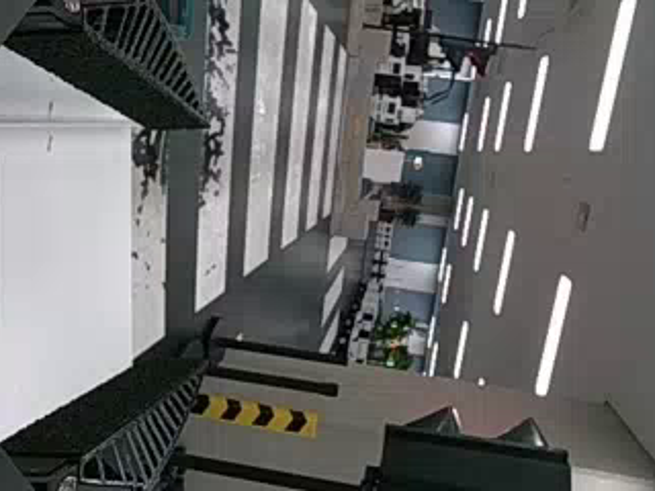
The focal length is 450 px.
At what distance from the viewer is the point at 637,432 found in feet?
8.234

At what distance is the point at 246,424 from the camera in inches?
99.29

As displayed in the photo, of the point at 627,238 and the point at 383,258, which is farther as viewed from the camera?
the point at 383,258

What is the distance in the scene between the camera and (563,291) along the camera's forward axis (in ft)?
12.839

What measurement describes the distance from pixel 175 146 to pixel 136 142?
0.301 metres

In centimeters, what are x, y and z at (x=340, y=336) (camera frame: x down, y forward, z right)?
(196.4, 959.2, 31.1)

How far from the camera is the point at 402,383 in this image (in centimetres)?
297.2

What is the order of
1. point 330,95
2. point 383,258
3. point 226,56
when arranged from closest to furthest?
1. point 226,56
2. point 330,95
3. point 383,258

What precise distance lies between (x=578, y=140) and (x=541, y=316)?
5.994 ft

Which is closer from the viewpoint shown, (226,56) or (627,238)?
(226,56)

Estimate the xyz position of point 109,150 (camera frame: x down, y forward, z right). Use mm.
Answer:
(-122, 591, -277)

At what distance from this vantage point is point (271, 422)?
2.520m

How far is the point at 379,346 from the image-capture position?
35.111 feet

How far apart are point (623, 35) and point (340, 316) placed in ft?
24.270

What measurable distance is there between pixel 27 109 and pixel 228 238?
8.355ft

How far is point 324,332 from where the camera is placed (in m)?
7.671

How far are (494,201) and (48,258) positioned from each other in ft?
26.600

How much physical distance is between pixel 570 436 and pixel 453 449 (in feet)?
4.262

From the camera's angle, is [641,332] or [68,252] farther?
[641,332]

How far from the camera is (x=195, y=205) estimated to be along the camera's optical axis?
8.141ft

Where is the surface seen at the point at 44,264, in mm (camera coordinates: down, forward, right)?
(22, 519, -313)

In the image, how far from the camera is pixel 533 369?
448.3 cm

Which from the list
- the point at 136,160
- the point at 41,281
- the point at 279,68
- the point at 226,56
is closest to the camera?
the point at 41,281
